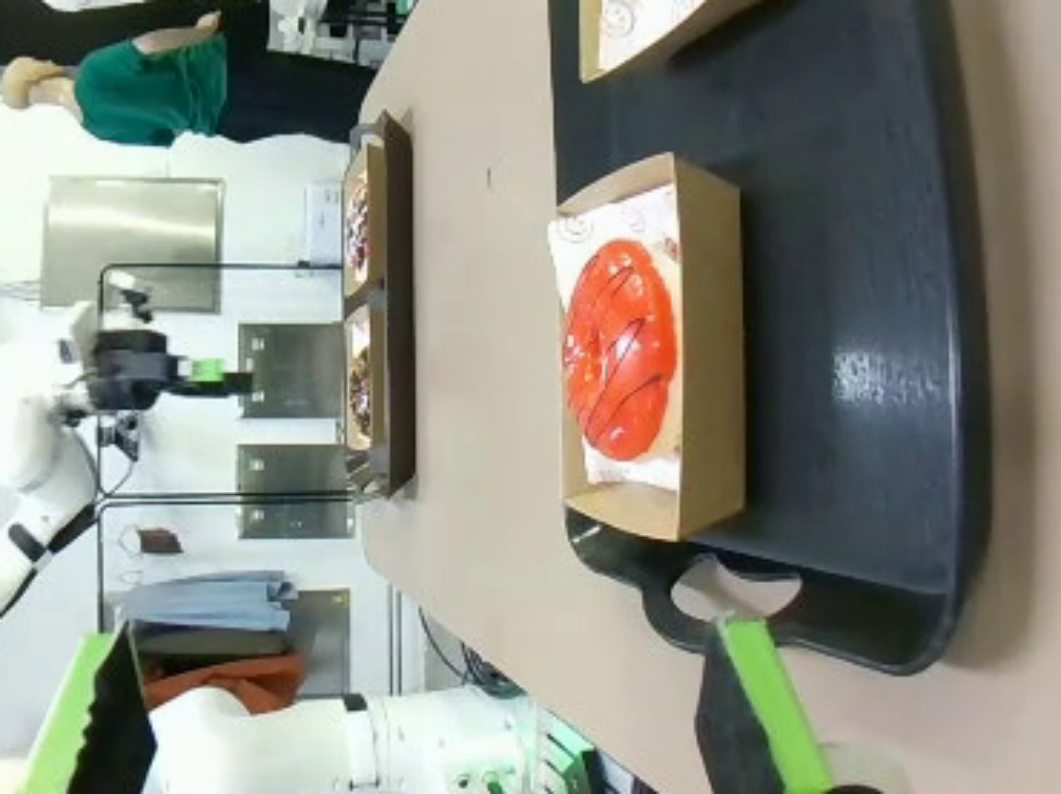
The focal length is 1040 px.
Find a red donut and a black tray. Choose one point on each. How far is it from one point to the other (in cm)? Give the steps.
Red donut: at (620, 319), depth ≈ 40.8 cm
Black tray: at (818, 98), depth ≈ 32.7 cm
Offset across the image ≈ 9.1 cm
Depth offset = 40.8 - 32.7 = 8.1 cm
Distance = √(offset across the image² + depth offset²) = √(9.1² + 8.1²) = 12.2 cm
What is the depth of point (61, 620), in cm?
408.7
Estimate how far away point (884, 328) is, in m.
0.296
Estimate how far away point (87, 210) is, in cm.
418.2
